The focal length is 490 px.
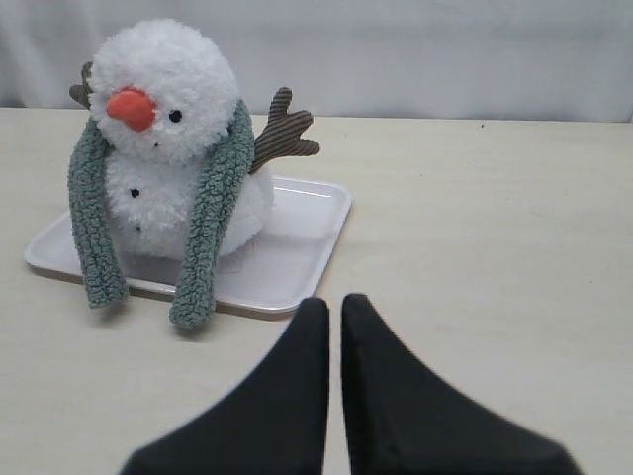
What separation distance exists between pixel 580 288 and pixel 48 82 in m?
0.717

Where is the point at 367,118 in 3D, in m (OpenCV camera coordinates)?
(0.074, -0.142, 0.694)

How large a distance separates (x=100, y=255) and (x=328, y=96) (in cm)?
42.6

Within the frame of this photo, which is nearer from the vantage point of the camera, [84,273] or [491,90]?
[84,273]

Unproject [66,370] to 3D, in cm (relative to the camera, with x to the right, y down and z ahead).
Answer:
(-16.9, 10.4, 33.4)

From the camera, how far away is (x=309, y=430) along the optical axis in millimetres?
61

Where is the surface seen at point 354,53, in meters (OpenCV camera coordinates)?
(0.052, -0.218, 0.652)

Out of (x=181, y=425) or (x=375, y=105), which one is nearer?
(x=181, y=425)

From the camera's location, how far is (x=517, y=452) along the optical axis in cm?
5.3

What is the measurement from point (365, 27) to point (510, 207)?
30.0 centimetres

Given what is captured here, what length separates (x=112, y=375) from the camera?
0.331m

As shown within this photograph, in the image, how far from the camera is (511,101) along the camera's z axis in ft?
2.202

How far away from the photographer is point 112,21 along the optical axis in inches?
25.41

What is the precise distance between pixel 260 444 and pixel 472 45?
661mm

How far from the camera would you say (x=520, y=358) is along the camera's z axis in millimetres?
342

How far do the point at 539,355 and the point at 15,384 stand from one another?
35.6cm

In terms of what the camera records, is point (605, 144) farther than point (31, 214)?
Yes

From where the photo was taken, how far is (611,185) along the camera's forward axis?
536 mm

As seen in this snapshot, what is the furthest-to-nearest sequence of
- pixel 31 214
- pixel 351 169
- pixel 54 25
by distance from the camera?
pixel 54 25, pixel 351 169, pixel 31 214

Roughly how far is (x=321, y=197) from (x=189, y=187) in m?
0.184

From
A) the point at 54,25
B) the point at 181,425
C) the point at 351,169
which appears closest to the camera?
the point at 181,425

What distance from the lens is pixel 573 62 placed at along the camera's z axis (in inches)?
24.95

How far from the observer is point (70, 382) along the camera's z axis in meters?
0.326
